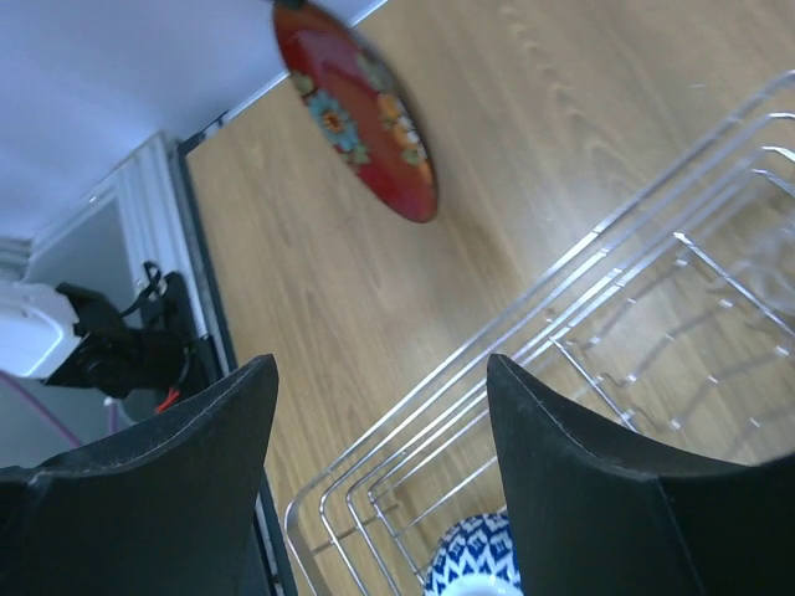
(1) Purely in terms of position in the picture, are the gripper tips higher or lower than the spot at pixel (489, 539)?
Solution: The gripper tips are higher in the picture.
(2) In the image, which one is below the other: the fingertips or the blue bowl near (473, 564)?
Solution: In the image, the blue bowl near (473, 564) is below the fingertips.
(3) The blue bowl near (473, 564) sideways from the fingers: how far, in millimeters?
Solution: Something like 52 millimeters right.
